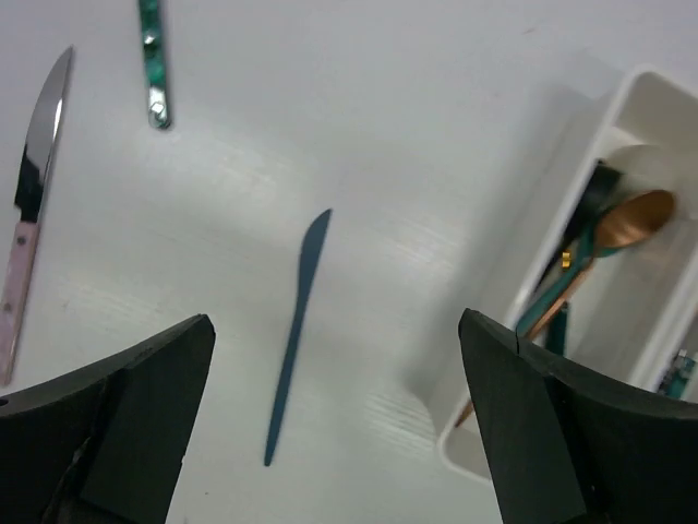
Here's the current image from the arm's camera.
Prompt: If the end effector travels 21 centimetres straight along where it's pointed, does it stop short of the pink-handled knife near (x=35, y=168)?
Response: No

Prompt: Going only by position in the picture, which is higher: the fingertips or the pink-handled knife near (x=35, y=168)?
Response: The pink-handled knife near (x=35, y=168)

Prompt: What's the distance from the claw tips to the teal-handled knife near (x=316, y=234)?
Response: 6.3 inches

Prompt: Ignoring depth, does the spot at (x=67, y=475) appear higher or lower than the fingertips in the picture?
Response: Lower

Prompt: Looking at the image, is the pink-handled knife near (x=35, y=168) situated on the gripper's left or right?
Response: Left

